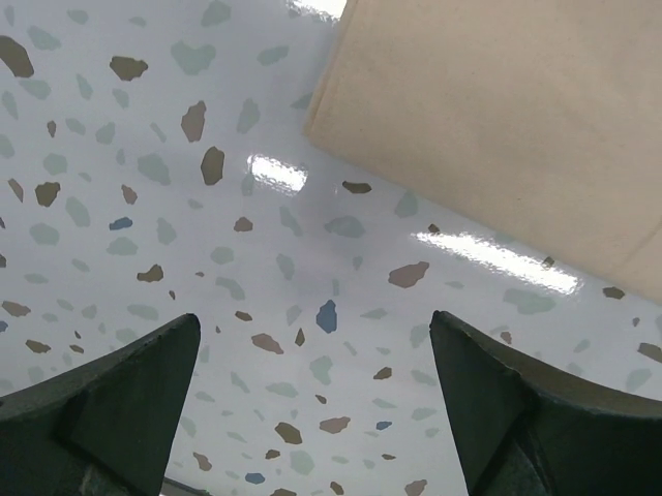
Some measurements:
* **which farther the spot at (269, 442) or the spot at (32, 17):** The spot at (269, 442).
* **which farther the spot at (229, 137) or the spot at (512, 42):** The spot at (229, 137).
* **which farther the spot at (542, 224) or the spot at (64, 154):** The spot at (64, 154).
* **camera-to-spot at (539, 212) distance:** 7 in.
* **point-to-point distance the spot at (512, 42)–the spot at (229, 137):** 5 in.
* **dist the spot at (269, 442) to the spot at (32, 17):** 11 in.
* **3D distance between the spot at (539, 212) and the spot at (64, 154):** 10 in.
